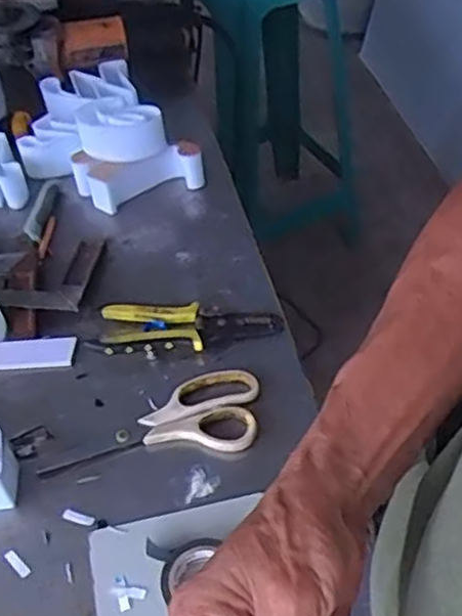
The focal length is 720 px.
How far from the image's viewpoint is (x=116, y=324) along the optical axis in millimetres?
665

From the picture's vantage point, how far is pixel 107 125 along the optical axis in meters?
0.769

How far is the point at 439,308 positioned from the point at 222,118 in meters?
1.212

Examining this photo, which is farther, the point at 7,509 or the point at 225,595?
the point at 7,509

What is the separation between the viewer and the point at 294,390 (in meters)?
0.609

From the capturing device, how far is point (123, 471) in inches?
22.34

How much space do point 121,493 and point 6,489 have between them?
0.087m

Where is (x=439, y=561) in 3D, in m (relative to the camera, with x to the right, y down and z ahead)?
(0.089, 0.107, 0.294)

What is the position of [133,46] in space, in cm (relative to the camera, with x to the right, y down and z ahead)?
(-13.0, -34.8, 100.1)

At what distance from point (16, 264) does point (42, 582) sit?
1.101 feet

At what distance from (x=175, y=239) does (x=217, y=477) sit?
30.4 centimetres

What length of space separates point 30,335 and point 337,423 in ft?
1.316

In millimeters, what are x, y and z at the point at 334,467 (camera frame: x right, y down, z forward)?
(48, 75, 330)

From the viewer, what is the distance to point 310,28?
6.492 ft

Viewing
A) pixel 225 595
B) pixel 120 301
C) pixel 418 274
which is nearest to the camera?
pixel 225 595

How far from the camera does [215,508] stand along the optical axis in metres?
0.531

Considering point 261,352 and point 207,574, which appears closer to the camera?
point 207,574

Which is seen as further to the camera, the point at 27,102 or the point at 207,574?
the point at 27,102

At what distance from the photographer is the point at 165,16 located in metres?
1.090

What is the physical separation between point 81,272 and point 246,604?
0.479 meters

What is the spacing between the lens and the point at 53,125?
0.846m

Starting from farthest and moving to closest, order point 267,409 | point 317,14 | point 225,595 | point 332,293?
point 317,14 → point 332,293 → point 267,409 → point 225,595

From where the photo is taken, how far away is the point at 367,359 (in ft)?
1.195
